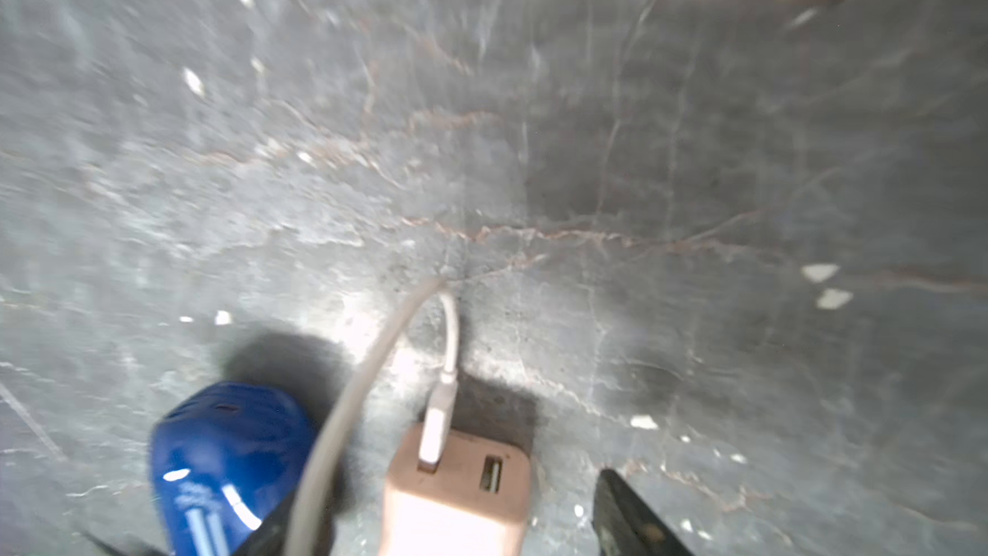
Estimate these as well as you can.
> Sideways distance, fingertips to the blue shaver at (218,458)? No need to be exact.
Left: 7 cm
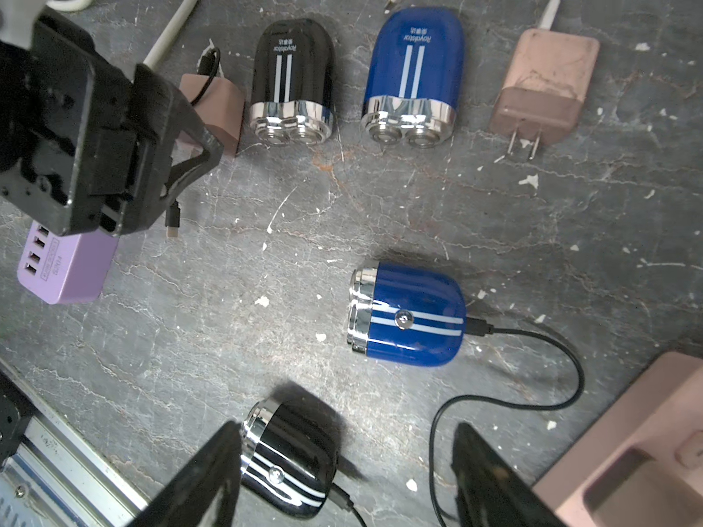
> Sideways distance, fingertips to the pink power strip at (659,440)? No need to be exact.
Right: 16 cm
